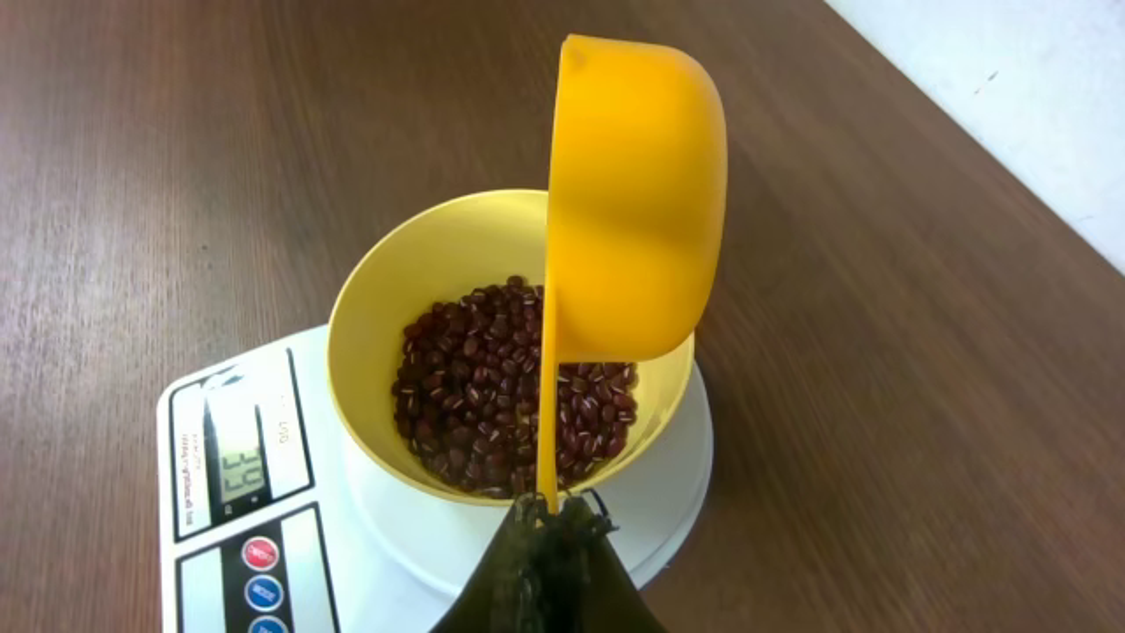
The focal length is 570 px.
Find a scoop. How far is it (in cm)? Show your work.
Pixel: (638, 146)
Edge pixels: (546, 273), (712, 280)
Size in pixels = √((712 - 546)² + (280 - 273)²) = 166 px
True size ≈ 3.1 cm
Depth = focal length · true size / size in pixels = 570 · 3.1 / 166 = 10.6 cm
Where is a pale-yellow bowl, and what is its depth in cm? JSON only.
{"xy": [470, 243], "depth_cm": 22.8}
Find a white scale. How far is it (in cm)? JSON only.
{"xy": [310, 547], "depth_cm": 21.0}
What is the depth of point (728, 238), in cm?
32.1
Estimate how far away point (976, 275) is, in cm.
31.0
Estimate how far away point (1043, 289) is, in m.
0.307
